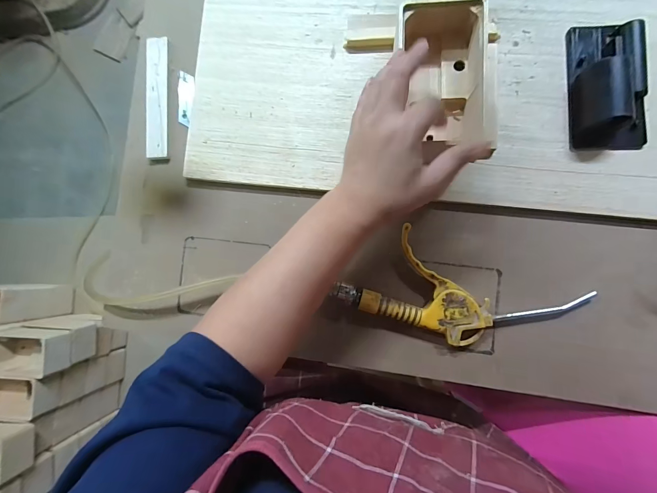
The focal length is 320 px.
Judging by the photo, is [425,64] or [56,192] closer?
[425,64]

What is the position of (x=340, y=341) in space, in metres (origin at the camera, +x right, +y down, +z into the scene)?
(0.012, 0.093, 0.313)

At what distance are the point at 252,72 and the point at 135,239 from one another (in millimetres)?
227

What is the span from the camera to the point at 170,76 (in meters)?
0.357

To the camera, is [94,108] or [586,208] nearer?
[586,208]

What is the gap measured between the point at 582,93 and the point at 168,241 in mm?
441

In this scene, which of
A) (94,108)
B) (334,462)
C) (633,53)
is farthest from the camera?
(94,108)

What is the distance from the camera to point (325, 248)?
24.2cm

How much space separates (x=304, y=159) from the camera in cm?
33.5

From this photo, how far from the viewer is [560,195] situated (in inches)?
12.01

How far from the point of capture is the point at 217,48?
0.352 m

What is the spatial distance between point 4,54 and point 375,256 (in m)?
1.204

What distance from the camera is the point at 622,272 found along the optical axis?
0.303 m

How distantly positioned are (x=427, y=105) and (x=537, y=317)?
22.3 cm

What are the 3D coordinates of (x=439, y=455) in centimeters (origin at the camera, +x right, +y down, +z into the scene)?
(6.7, 12.5, 19.1)

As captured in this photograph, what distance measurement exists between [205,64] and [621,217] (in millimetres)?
451

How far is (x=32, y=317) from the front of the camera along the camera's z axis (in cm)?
70.8

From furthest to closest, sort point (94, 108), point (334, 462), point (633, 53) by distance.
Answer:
point (94, 108) → point (633, 53) → point (334, 462)

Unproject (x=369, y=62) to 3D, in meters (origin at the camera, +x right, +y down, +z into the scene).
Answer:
(0.043, -0.190, 0.329)

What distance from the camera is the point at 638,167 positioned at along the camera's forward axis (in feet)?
0.977

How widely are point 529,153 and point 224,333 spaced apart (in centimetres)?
32.2

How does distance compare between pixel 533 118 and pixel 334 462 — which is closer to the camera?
pixel 334 462

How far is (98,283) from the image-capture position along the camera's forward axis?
363 mm
